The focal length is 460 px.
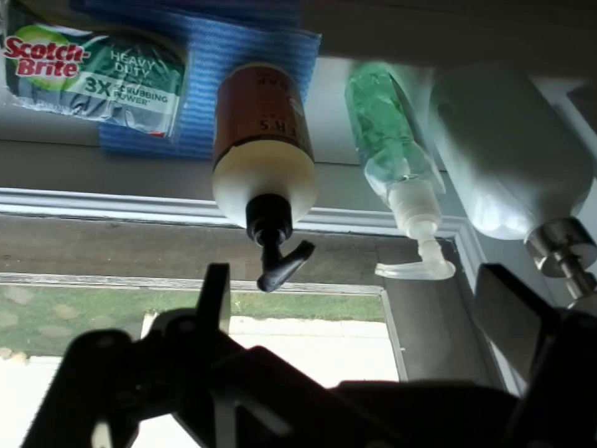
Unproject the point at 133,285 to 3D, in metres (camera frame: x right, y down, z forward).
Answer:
(-0.169, 0.063, 0.455)

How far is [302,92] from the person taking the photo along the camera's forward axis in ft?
1.185

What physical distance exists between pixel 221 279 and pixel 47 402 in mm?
63

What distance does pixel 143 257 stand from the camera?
45.1cm

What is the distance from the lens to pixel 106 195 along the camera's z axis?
35.9cm

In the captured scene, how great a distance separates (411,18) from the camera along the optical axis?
1.284 feet

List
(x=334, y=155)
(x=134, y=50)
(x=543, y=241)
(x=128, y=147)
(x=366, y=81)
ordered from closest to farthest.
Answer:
(x=543, y=241) < (x=134, y=50) < (x=366, y=81) < (x=128, y=147) < (x=334, y=155)

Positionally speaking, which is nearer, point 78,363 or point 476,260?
point 78,363

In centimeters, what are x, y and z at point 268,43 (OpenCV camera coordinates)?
(-2.2, -13.1, 33.0)

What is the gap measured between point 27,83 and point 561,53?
0.415 m

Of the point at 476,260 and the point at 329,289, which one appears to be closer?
the point at 476,260

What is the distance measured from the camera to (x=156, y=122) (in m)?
0.343

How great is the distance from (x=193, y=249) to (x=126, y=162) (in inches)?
4.40

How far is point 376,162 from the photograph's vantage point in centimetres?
30.0

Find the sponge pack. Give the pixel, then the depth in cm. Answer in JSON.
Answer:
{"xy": [94, 77], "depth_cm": 31.2}

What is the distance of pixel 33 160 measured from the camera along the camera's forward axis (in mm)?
369

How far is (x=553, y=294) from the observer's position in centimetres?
35.0

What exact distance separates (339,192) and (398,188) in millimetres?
113
